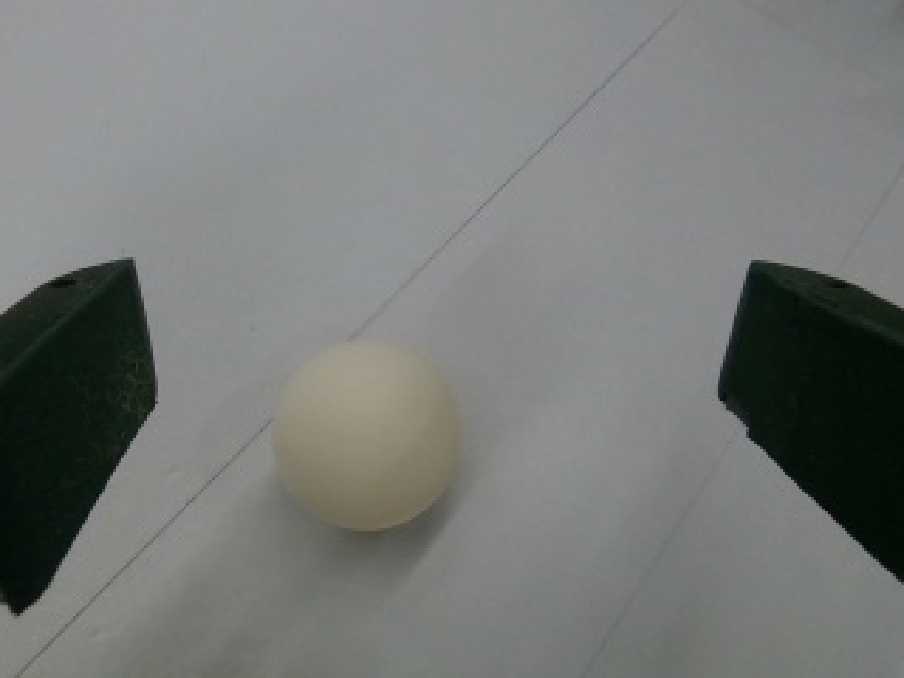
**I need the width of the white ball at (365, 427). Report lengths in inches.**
Approximately 1.5 inches.

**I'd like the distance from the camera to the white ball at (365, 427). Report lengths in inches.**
Approximately 4.6 inches.

